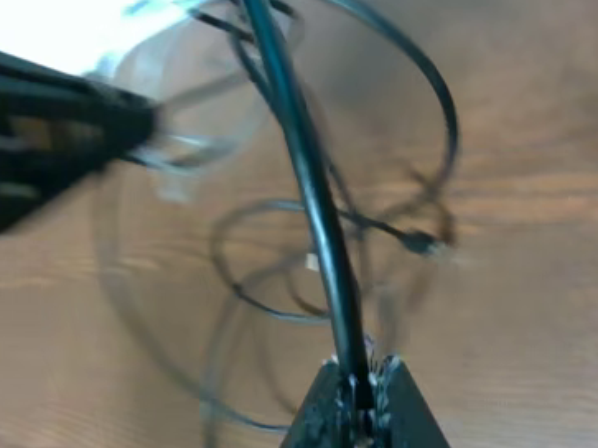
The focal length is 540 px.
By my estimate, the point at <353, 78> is 18.0 inches from the camera.
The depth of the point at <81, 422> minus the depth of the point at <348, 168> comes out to 5.5 inches.
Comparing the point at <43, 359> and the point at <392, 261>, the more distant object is the point at <43, 359>.
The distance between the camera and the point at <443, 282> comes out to 13.3 inches.
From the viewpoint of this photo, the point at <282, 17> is 22.0 inches away.
